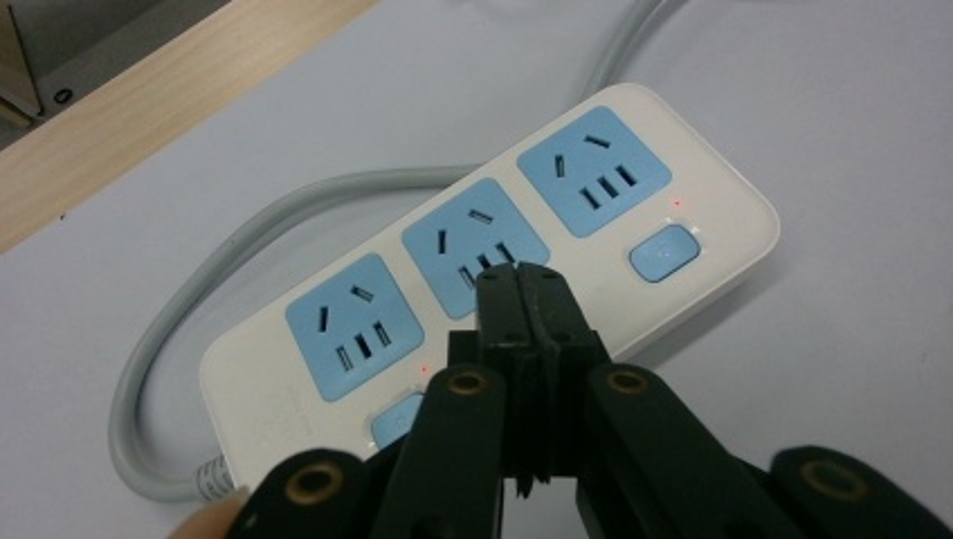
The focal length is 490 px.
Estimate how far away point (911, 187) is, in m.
0.159
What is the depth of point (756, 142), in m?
0.174
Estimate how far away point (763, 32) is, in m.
0.191
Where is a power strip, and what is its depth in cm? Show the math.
Position in the image: (610, 201)
Edges: (229, 468), (719, 157)
Size in the image = sqrt((719 - 229)**2 + (468 - 157)**2) = 580 px
Actual size ~ 16.4 cm
Distance from the camera = focal length * actual size / size in the image = 490 * 16.4 / 580 = 13.9 cm
